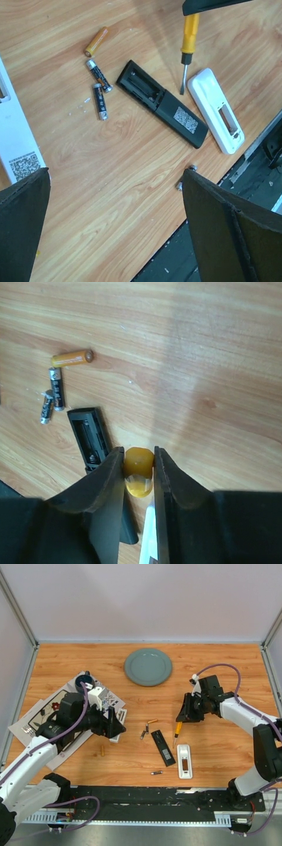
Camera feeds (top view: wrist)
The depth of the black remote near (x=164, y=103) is 33.5 centimetres.
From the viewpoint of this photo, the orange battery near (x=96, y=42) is 29.3 centimetres away.
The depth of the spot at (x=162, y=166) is 34.6 centimetres.
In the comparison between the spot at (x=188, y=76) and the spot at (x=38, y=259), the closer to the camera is the spot at (x=38, y=259).
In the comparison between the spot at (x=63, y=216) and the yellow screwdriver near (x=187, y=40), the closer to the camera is the spot at (x=63, y=216).
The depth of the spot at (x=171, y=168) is 35.5 centimetres.
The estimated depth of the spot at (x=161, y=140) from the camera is 34.8 centimetres.
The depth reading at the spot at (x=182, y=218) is 36.1 centimetres.
